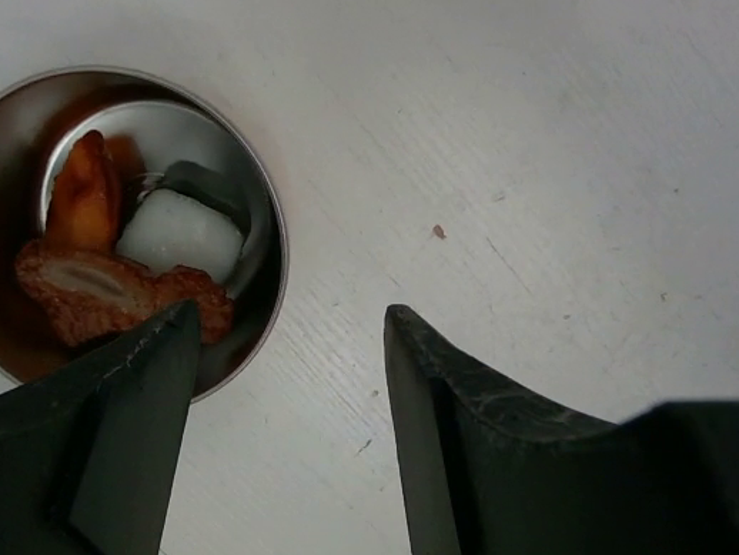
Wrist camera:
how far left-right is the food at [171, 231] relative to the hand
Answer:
It comes to 4.5 cm left.
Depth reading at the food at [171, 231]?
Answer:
The food at [171, 231] sits about 20.6 cm away.
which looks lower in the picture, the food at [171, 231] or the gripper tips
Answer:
In the picture, the gripper tips appear lower than the food at [171, 231].
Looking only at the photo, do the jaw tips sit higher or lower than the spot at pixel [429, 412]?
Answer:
The jaw tips are higher in the photo.
